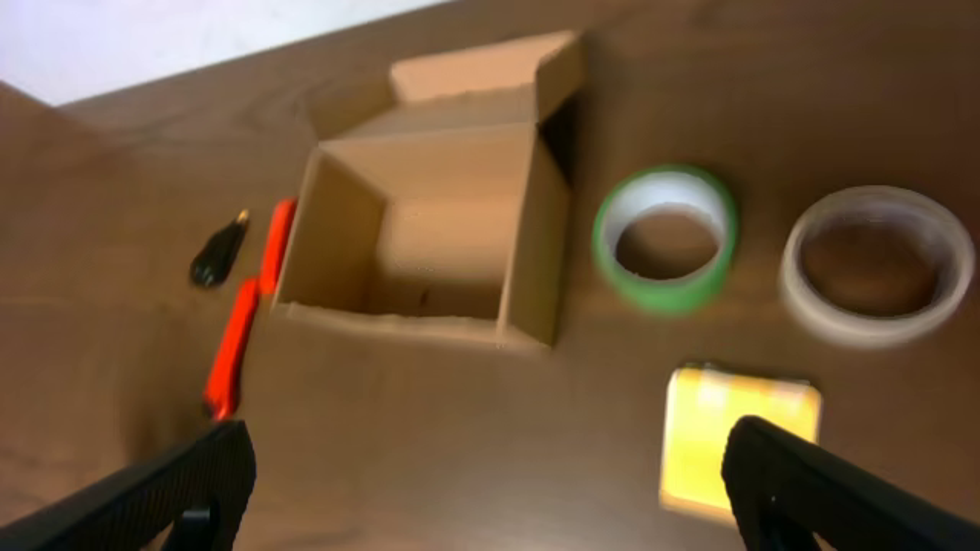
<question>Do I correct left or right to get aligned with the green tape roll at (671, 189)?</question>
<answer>From what I can see, right.</answer>
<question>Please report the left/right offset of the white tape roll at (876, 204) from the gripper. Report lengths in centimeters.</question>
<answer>Roughly 25.3 cm to the right.</answer>
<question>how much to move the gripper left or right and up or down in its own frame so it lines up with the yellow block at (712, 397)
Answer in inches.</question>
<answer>You'd move 5.6 in to the right and 5.1 in down.</answer>
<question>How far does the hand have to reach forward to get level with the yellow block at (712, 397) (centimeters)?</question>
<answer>Estimated 18.2 cm.</answer>
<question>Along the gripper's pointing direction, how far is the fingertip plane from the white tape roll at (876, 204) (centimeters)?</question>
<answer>The white tape roll at (876, 204): 24.0 cm.</answer>
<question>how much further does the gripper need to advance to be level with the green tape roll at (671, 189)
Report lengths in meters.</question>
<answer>The green tape roll at (671, 189): 0.268 m.</answer>
